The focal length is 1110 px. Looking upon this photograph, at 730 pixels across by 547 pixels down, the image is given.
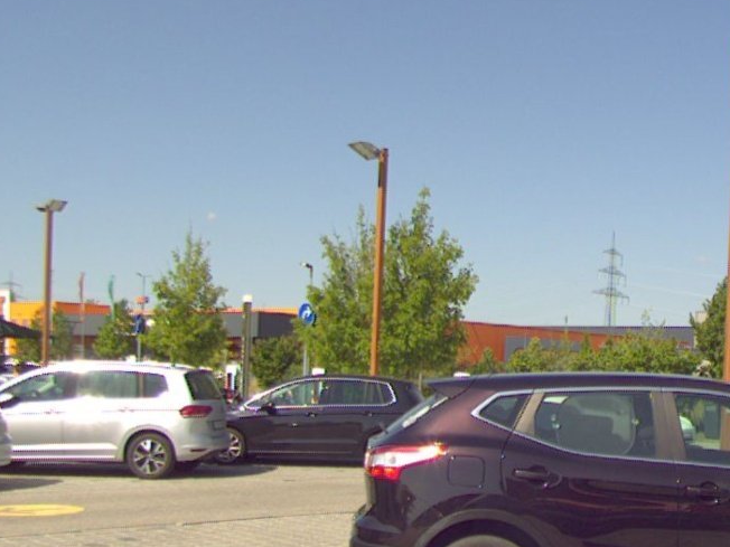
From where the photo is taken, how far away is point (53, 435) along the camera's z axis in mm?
16838

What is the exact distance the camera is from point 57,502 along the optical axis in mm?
13034

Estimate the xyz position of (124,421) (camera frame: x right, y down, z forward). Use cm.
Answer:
(-345, 210, 1674)

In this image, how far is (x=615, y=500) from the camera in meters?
5.84

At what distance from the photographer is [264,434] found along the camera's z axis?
19005 mm

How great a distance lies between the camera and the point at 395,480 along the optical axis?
6.09 metres

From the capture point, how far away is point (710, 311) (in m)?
36.9

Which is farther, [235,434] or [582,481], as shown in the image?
[235,434]

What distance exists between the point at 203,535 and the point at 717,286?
3089 cm

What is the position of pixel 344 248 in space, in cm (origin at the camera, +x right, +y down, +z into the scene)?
(-40, -50, 2529)

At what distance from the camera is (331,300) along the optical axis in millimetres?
24022

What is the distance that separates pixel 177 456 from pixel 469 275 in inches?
342

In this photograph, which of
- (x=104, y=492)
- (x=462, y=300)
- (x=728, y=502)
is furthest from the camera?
(x=462, y=300)

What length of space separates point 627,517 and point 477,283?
56.7 feet

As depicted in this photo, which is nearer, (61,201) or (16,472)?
(16,472)

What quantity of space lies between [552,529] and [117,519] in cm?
670

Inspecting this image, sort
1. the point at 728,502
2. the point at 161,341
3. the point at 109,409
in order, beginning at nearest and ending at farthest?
the point at 728,502, the point at 109,409, the point at 161,341

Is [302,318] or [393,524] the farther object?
[302,318]

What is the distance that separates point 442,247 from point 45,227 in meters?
14.0

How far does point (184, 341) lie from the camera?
3146 cm

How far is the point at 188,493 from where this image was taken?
14.2 meters

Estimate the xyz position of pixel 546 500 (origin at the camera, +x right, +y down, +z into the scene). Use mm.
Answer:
(980, 1178, 5875)

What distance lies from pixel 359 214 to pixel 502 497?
62.8 ft
